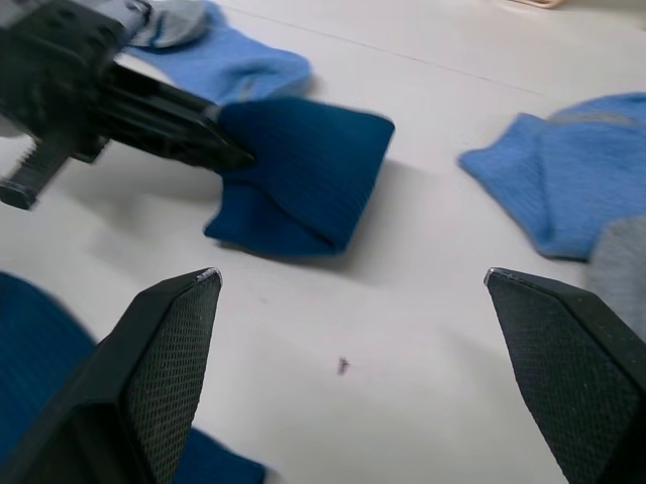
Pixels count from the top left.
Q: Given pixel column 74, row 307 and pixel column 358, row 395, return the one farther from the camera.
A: Pixel column 74, row 307.
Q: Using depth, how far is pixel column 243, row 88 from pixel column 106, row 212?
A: 12.5 cm.
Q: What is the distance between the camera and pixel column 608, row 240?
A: 16.4 cm.
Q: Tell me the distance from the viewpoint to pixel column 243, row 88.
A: 27.3 cm.
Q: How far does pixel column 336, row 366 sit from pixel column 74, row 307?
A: 12.2 cm.
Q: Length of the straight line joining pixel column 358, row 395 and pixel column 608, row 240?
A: 12.4 cm.
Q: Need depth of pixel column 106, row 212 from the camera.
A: 21.3 cm.
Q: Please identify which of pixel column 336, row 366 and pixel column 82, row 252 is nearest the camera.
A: Pixel column 336, row 366.
